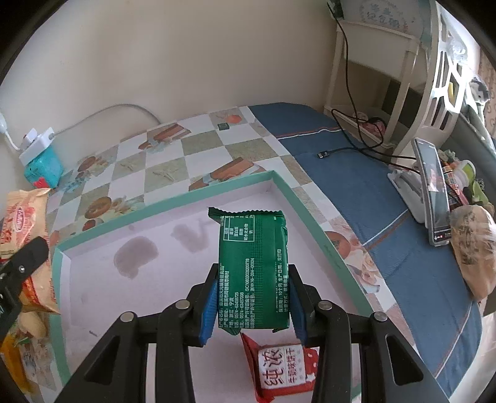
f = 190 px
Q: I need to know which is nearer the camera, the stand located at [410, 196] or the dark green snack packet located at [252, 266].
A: the dark green snack packet
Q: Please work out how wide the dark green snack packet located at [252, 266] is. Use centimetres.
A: approx. 3.9 centimetres
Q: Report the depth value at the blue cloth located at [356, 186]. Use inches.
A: approx. 9.8 inches
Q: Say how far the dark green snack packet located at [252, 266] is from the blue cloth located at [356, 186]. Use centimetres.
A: approx. 22.4 centimetres
